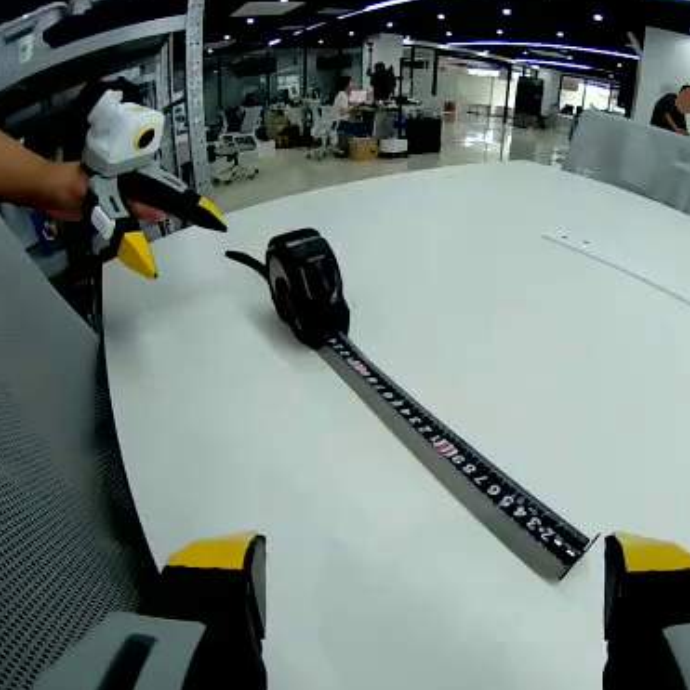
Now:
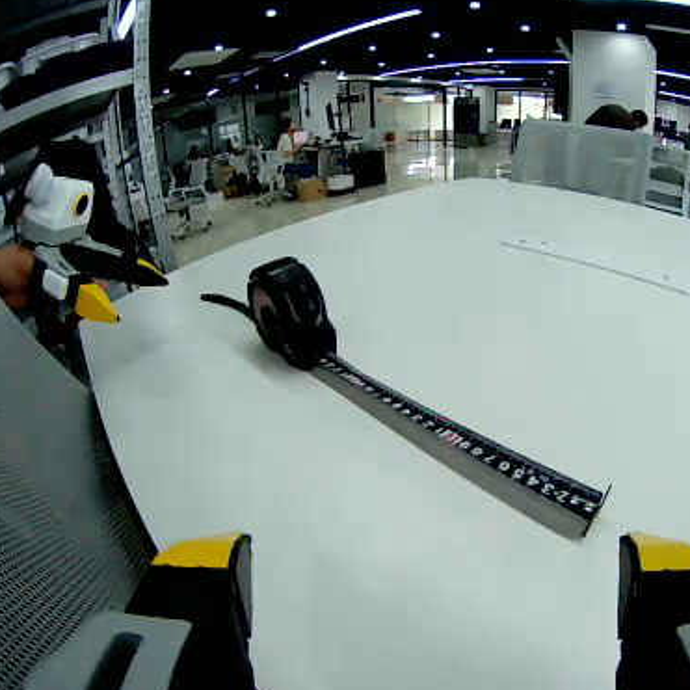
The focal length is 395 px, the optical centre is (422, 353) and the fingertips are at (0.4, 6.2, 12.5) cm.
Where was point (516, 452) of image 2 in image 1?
[508, 477]
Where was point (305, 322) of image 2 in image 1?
[319, 299]
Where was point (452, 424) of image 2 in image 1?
[450, 434]
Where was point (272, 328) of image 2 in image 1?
[285, 300]
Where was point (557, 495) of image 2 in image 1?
[541, 532]
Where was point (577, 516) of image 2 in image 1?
[557, 559]
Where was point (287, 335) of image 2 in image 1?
[298, 310]
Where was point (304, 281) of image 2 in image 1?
[321, 258]
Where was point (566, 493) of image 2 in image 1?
[551, 532]
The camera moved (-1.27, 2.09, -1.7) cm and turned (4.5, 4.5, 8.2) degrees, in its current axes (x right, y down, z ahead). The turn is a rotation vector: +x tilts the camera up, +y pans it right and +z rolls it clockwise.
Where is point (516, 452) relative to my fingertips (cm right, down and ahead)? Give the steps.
Same point in image 1: (508, 477)
Lens distortion: small
Without the rotation = (508, 477) rotated by (-4.5, -4.5, -8.2) degrees = (497, 498)
Shift in y = 498 − 452 = 46 px
Pixels from centre = 498 − 353 = 145 px
Depth = (focal length × move down − pixels from centre × move ahead) ÷ shift = (395 × 2.09 − 145 × (-1.7)) ÷ 46 = (825.55 − (-246.5)) ÷ 46 = 1072.05 ÷ 46 = 23.3 cm
Right of the camera ≈ 5.7 cm
Down from the camera ≈ 6.1 cm
From the fingertips = (right, down, depth) − fingertips = (5.7, 6.1, 23.3) − (0.4, 6.2, 12.5) = (5.3, -0.1, 10.8) cm
Would the fingertips close on that exact spot? no
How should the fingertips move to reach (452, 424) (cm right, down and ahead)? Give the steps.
Same point in image 1: (450, 434)
Lens distortion: small
Without the rotation = (450, 434) rotated by (-4.5, -4.5, -8.2) degrees = (433, 464)
Shift in y = 464 − 424 = 40 px
Pixels from centre = 464 − 353 = 111 px
Depth = (focal length × move down − pixels from centre × move ahead) ÷ shift = (395 × 2.09 − 111 × (-1.7)) ÷ 40 = (825.55 − (-188.7)) ÷ 40 = 1014.25 ÷ 40 = 25.4 cm
Right of the camera = (x − centre x) × depth ÷ focal length = (452 − 422) × 25.4 ÷ 395 = 1.9 cm
Down from the camera = (y − centre y) × depth ÷ focal length = (424 − 353) × 25.4 ÷ 395 = 4.6 cm
From the fingertips = (right, down, depth) − fingertips = (1.9, 4.6, 25.4) − (0.4, 6.2, 12.5) = (1.5, -1.6, 12.9) cm
Would the fingertips close on that exact spot? no
